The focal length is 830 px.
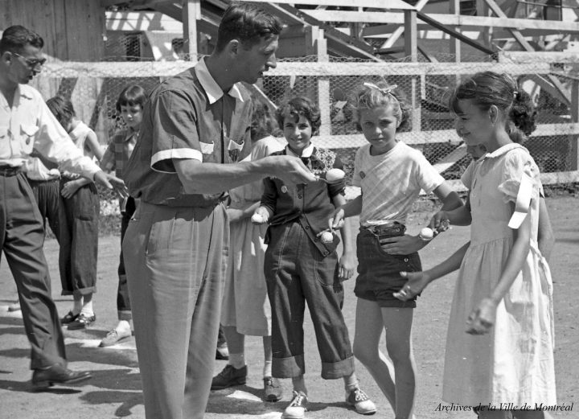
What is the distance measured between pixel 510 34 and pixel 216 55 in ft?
53.8

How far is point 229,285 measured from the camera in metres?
5.23

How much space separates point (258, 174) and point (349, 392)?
6.62 ft

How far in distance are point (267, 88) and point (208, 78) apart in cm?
928

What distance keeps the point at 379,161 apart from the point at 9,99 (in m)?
2.38

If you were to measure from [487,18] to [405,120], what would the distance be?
11.5 m

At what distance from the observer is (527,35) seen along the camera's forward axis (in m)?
18.3

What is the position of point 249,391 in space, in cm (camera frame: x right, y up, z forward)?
(-24, -111, 504)

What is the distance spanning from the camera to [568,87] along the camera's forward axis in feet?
50.3

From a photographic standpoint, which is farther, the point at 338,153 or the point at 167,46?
the point at 167,46

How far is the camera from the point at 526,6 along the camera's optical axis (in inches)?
800

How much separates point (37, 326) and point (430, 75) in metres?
8.24

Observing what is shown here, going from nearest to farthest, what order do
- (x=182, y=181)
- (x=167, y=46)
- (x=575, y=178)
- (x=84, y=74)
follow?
(x=182, y=181) < (x=84, y=74) < (x=575, y=178) < (x=167, y=46)

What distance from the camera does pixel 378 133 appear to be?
13.9 feet

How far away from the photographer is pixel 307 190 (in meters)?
4.67

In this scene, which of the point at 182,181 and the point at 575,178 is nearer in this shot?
the point at 182,181

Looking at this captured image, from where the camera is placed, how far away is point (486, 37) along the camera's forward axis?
1722 centimetres

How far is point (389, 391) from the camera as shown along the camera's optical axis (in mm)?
4270

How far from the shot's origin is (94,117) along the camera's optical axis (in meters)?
11.2

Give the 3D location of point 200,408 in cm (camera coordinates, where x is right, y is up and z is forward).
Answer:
(-38, -86, 357)

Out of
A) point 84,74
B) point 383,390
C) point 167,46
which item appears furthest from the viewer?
point 167,46

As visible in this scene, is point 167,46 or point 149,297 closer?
point 149,297

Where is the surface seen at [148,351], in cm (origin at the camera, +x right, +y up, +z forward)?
(-58, -58, 338)
